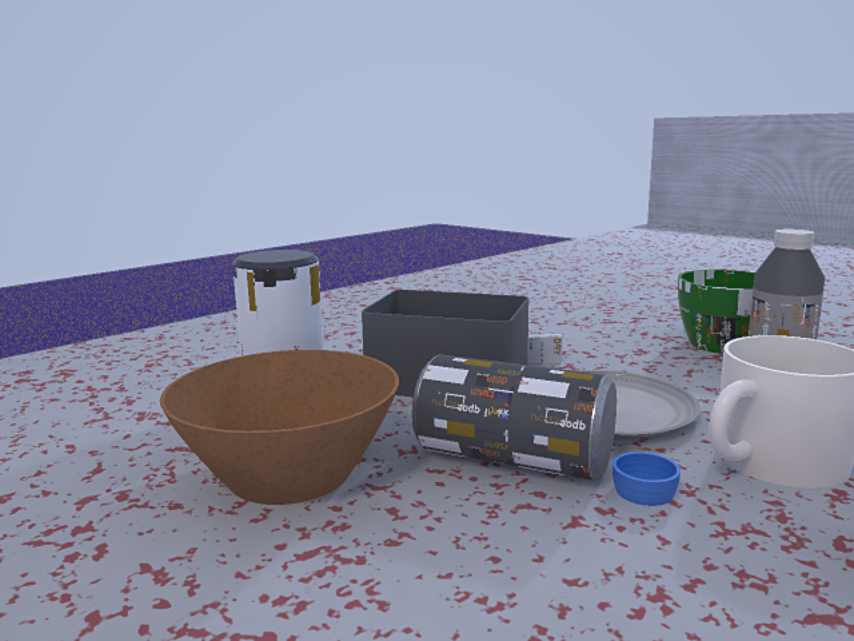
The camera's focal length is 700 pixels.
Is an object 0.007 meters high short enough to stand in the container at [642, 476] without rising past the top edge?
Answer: yes
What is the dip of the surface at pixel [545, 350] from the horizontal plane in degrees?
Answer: 90
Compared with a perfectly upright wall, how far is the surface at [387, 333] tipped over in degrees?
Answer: 0
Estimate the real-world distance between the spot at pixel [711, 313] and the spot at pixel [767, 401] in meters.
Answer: 0.255
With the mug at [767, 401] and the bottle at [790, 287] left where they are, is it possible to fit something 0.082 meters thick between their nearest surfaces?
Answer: yes
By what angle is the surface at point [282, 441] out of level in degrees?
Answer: 68
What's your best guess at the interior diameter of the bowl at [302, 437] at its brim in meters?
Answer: 0.141
